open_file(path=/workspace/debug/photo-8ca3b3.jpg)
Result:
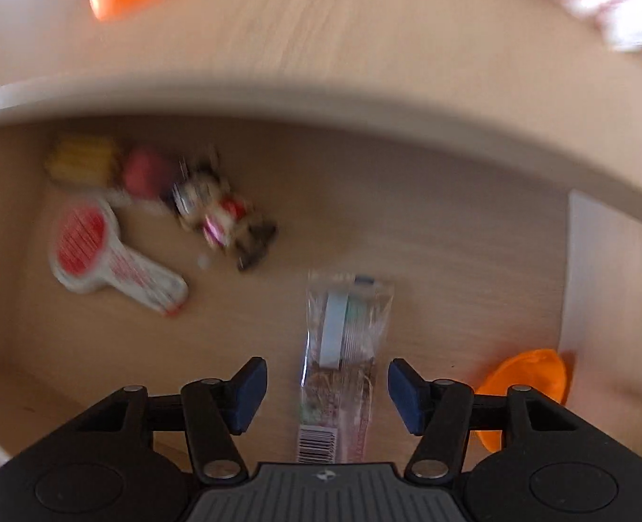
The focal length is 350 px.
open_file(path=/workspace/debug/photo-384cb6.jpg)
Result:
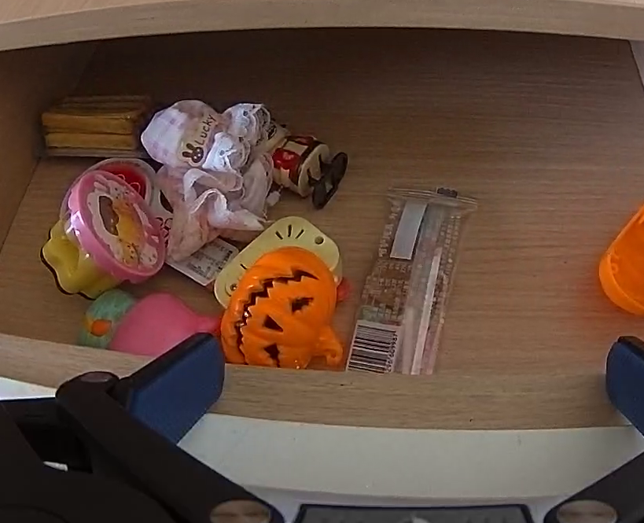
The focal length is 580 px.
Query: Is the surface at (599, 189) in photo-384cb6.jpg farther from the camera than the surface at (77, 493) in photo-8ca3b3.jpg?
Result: yes
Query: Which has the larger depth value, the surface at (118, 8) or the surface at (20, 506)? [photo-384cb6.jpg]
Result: the surface at (118, 8)
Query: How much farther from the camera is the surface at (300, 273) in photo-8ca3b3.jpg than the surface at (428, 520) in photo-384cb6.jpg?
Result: 15.8 cm
